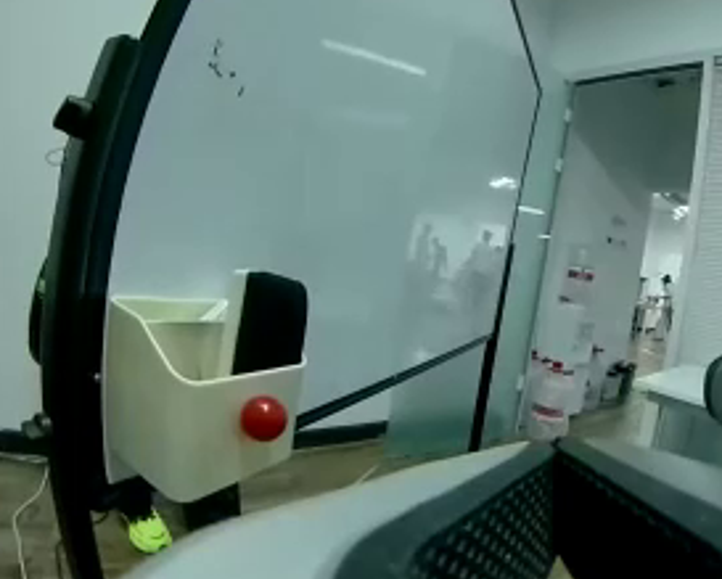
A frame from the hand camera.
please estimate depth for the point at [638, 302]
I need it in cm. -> 292
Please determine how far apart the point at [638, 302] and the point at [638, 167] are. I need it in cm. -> 125
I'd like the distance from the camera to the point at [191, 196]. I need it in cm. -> 33
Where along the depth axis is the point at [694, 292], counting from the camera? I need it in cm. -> 137
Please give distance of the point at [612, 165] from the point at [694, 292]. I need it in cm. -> 152
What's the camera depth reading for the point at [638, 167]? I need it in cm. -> 251
